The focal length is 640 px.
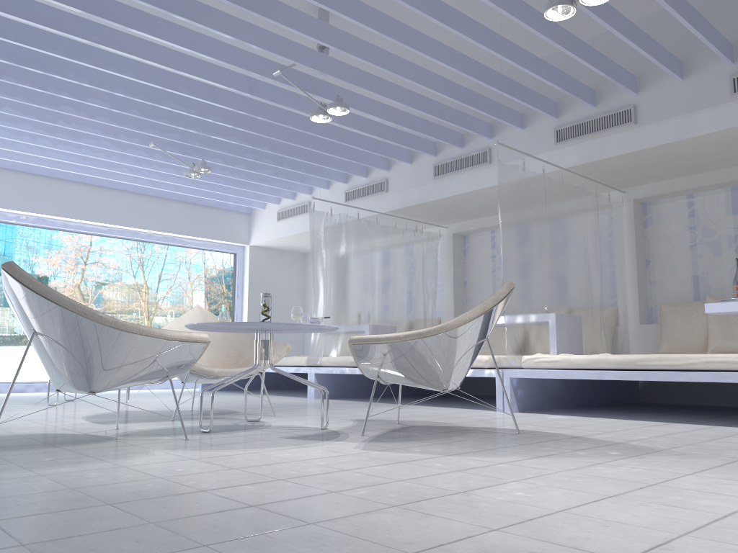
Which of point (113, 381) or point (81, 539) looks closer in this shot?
point (81, 539)

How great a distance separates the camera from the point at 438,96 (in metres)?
6.61

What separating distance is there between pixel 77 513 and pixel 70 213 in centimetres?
677

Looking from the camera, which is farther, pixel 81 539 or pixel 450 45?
pixel 450 45

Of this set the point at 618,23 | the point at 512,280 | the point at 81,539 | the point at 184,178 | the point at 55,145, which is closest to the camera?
the point at 81,539

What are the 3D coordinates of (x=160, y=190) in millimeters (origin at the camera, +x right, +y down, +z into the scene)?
(-2684, -1108, 8221)

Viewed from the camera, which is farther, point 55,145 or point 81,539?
point 55,145

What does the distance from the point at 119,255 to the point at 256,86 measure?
5442mm

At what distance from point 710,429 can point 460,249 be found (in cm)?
453

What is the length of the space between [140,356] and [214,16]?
246 centimetres

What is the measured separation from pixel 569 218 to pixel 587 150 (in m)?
0.58

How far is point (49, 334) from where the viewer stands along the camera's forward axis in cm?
265

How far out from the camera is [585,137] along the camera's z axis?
5322mm

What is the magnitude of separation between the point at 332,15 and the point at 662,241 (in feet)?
11.9

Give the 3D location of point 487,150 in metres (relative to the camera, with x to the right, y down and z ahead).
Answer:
(1.13, -1.20, 6.07)

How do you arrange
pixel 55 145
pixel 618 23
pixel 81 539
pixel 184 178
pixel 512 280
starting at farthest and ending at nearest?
1. pixel 184 178
2. pixel 55 145
3. pixel 512 280
4. pixel 618 23
5. pixel 81 539

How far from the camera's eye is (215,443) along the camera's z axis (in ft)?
8.93

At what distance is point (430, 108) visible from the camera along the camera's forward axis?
549cm

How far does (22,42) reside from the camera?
429 centimetres

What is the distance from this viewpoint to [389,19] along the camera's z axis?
4.19m

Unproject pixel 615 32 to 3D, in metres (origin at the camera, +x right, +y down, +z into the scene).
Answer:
(1.59, -1.57, 4.11)

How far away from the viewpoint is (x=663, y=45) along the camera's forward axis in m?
4.93

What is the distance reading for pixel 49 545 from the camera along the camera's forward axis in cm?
119
